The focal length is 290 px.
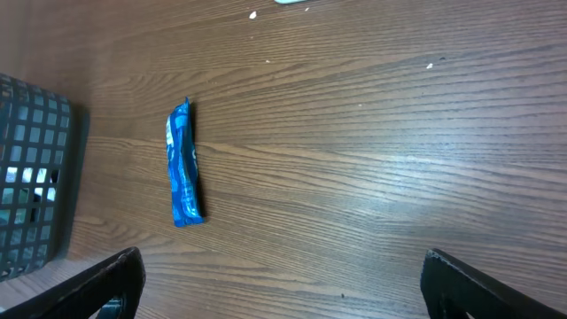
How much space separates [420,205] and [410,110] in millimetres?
108

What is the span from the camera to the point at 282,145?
0.398 meters

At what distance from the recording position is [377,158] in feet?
1.116

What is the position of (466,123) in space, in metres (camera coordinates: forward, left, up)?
(0.304, -0.198, 0.037)

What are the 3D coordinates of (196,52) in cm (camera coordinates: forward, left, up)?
(49.2, 14.6, 18.1)

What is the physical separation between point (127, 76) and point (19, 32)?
534mm

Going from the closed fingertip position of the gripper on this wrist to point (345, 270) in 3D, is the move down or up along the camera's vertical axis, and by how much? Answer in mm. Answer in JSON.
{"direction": "down", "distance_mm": 100}

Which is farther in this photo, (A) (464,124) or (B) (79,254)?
(B) (79,254)

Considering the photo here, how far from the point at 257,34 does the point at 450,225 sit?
36.5cm

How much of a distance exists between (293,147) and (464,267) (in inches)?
12.54

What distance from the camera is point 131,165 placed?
1.750 ft

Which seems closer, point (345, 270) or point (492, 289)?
point (492, 289)

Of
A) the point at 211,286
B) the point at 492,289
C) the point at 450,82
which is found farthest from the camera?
the point at 211,286

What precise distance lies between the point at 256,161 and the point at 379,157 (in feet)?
0.555

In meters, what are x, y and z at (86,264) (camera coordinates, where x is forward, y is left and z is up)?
(0.562, 0.385, -0.210)

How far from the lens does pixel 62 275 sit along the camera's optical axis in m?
0.593

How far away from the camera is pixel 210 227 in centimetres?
43.7

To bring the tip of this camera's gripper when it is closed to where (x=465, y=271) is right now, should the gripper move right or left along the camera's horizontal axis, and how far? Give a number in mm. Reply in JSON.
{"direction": "right", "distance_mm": 48}

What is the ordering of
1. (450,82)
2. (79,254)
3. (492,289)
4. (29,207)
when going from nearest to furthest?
(492,289) < (450,82) < (29,207) < (79,254)

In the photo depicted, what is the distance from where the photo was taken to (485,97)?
11.77 inches

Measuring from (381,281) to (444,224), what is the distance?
93mm

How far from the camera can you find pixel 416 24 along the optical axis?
337 millimetres

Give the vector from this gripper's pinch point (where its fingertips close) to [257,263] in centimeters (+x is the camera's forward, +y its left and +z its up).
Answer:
(30.0, 3.2, -11.0)

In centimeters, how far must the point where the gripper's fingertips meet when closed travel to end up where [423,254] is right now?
27.2

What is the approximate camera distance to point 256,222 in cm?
40.3

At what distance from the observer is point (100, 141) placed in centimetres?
58.5
